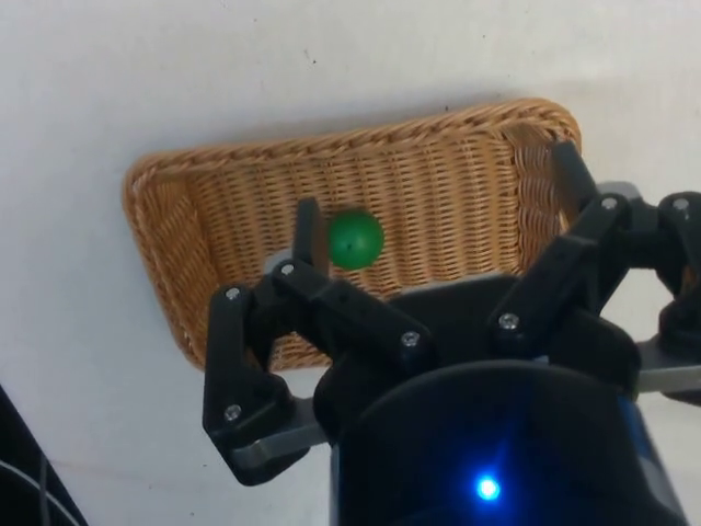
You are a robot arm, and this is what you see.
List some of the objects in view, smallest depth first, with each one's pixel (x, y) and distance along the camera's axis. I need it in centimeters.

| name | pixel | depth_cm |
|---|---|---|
| green ball | [356, 239] | 47.0 |
| brown wicker basket | [454, 195] | 49.0 |

